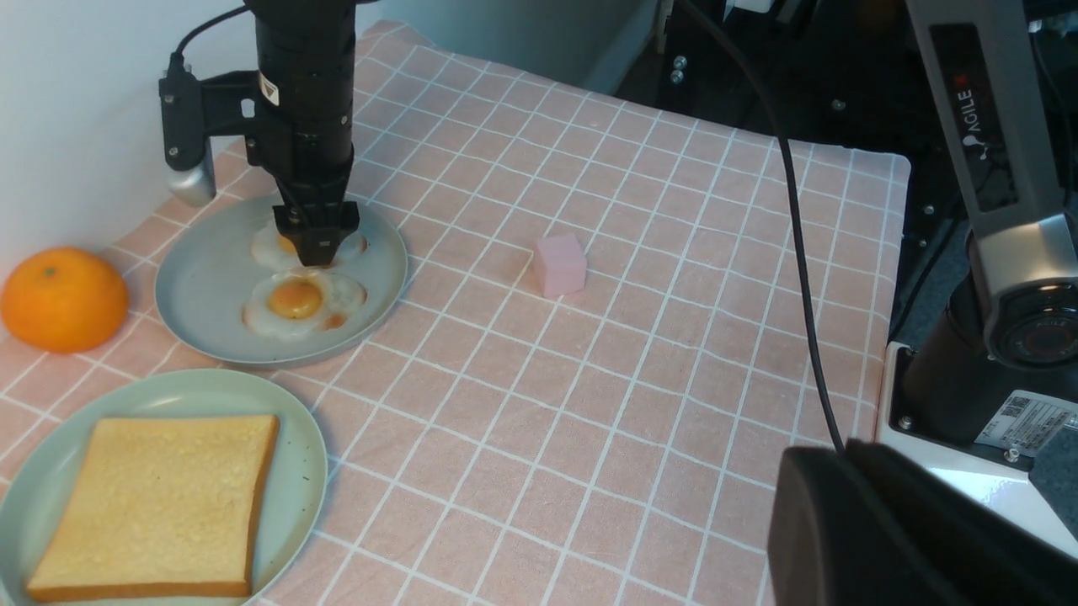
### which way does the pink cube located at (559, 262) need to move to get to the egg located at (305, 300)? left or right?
left

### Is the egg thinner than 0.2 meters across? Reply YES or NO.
YES

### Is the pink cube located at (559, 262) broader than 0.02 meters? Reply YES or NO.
YES

